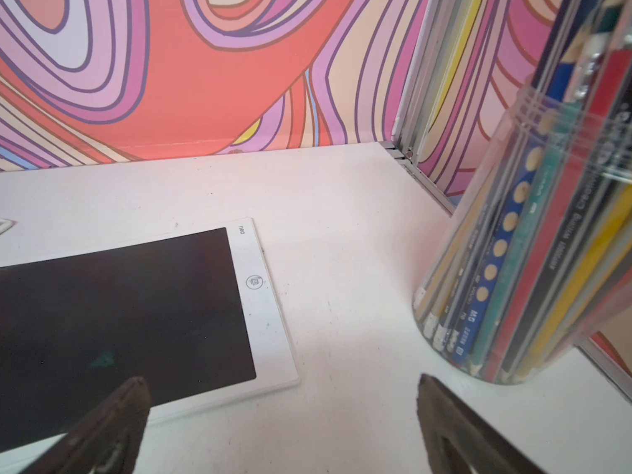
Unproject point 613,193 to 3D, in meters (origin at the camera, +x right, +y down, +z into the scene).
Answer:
(0.109, -0.015, 0.116)

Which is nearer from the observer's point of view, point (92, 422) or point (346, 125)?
point (92, 422)

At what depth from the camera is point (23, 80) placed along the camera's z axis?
0.288 metres

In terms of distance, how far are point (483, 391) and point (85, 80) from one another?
48.2 centimetres

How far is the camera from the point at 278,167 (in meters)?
0.373

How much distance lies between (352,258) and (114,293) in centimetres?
20.0

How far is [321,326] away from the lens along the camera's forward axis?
0.688 ft

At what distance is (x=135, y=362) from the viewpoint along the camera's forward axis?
0.559ft

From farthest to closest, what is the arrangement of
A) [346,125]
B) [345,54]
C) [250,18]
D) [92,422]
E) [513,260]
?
[346,125] > [345,54] > [250,18] > [513,260] > [92,422]

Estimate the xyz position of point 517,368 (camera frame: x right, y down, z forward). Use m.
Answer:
(0.122, 0.075, 0.187)

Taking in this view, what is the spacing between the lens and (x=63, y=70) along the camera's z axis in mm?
296

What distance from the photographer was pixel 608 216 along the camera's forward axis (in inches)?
4.76

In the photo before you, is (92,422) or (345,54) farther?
(345,54)

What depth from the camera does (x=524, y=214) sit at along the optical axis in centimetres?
13.6

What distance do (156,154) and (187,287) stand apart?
0.830 feet

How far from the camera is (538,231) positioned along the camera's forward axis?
134mm

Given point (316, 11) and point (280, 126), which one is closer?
point (316, 11)

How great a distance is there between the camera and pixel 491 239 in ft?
0.499

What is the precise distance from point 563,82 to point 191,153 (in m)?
0.395

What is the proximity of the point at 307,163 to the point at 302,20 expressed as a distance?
163 millimetres

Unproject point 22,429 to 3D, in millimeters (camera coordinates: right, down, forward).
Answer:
(-161, 99, 138)

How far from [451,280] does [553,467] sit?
105 millimetres

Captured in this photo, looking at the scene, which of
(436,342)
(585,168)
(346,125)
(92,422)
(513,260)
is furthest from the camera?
(346,125)
